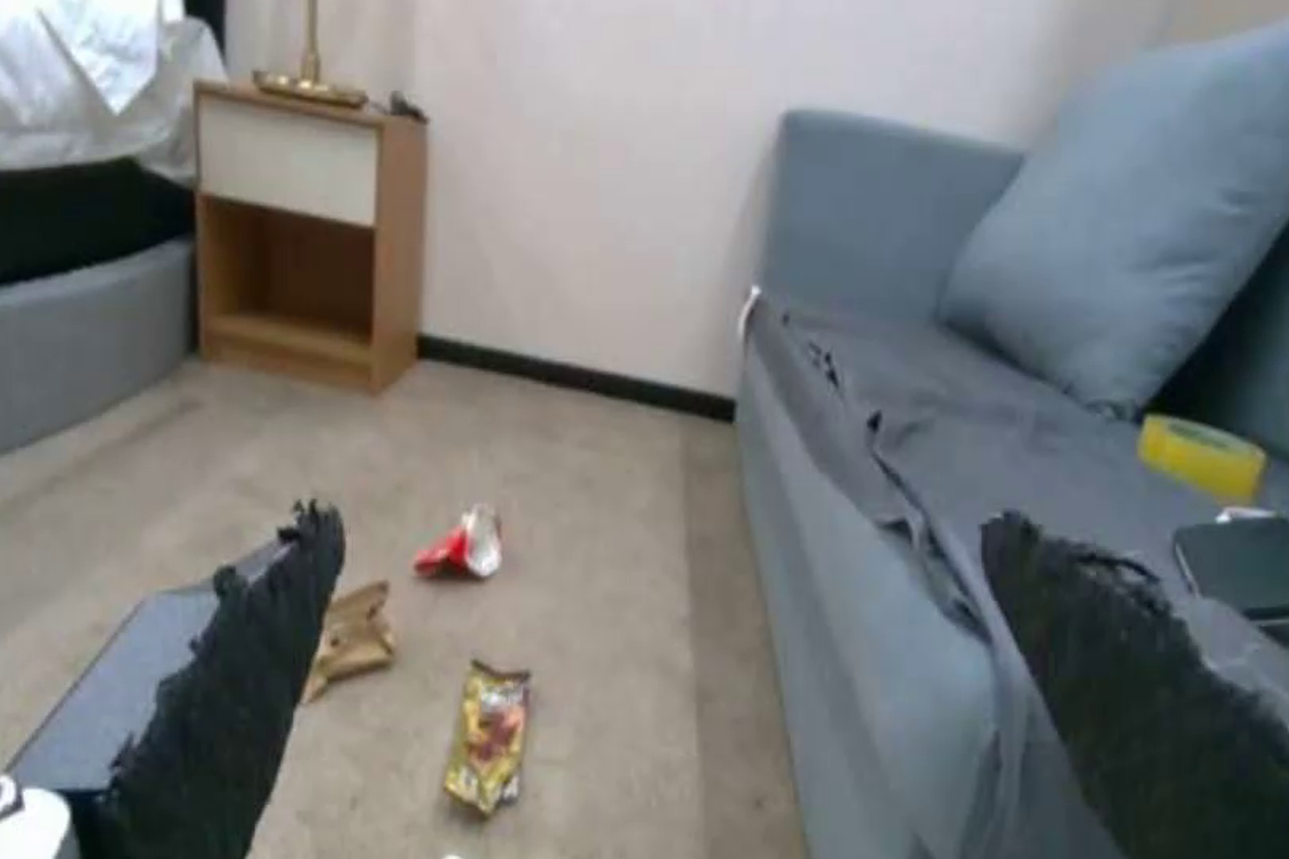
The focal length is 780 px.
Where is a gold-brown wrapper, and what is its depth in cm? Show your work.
Pixel: (496, 698)
Endpoints: (455, 732), (522, 746)
Span in the image = √((522 − 455)² + (746 − 732)²) = 68 px
Physical span ≈ 7.5 cm
Depth = focal length × physical span / span in the image = 780 × 7.5 / 68 = 86.0 cm
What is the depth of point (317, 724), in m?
0.848
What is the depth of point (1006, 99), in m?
1.738
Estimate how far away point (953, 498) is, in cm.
68.0
